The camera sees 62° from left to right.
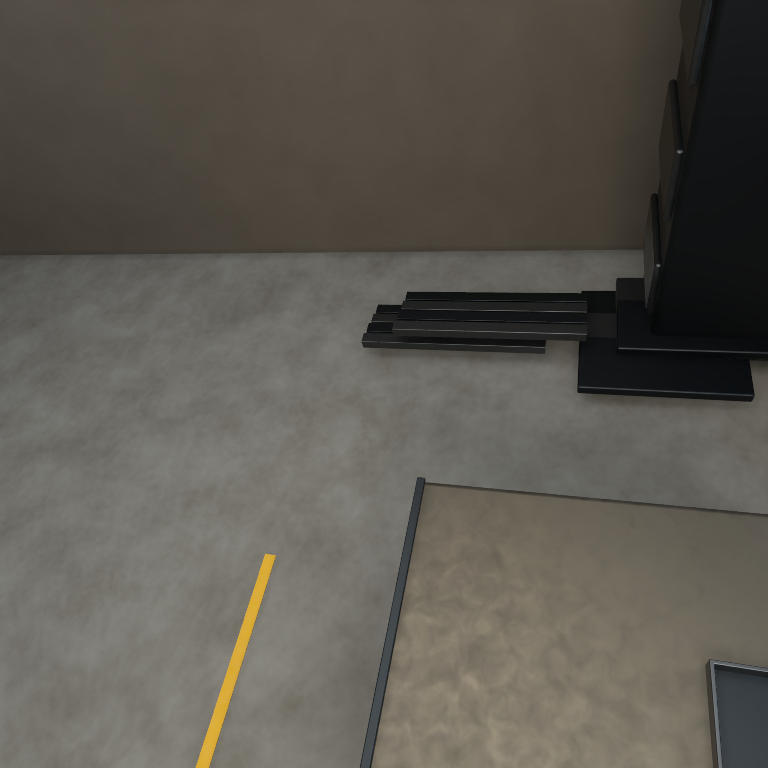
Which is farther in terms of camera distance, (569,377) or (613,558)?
(569,377)

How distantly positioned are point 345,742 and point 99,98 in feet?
10.629

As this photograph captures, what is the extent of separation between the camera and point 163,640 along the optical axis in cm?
259.3

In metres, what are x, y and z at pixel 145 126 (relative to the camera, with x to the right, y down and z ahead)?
(-1.272, -1.373, 3.398)

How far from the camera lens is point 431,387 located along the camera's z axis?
310.1cm

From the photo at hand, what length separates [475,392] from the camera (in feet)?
9.948

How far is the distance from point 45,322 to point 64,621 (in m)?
2.039

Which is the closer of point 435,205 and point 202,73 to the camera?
point 202,73

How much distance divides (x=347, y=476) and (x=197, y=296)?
166.8 centimetres

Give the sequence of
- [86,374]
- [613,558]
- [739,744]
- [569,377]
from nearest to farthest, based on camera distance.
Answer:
[739,744], [613,558], [569,377], [86,374]

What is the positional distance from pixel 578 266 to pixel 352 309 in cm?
123.7

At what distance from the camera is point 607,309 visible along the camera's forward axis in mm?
3115

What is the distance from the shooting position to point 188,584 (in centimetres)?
272.2

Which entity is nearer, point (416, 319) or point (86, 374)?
point (416, 319)

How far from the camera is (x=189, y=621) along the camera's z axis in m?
2.621

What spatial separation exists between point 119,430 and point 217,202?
4.674 feet

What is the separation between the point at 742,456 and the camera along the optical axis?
2582 millimetres

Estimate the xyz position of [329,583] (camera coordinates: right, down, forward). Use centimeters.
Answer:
(-22.2, 81.4, 260.1)

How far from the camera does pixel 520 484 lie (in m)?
2.700

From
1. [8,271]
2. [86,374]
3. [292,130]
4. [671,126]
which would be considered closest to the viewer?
[671,126]

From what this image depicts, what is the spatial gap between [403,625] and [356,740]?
88.7cm

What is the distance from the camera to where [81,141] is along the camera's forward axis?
3571 mm

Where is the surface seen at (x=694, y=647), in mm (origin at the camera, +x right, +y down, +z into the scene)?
(716, 608, 1470)
